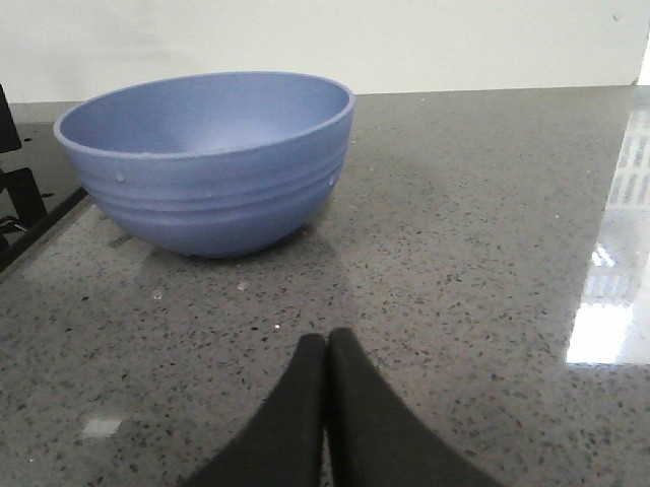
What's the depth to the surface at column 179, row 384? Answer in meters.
0.190 meters
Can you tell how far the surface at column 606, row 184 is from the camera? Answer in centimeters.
32.5 centimeters
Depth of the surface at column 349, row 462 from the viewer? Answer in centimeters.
6.7 centimeters
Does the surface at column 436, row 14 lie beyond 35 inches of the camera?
Nope
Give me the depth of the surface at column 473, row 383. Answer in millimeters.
184 millimeters
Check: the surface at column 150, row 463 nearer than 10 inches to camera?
Yep
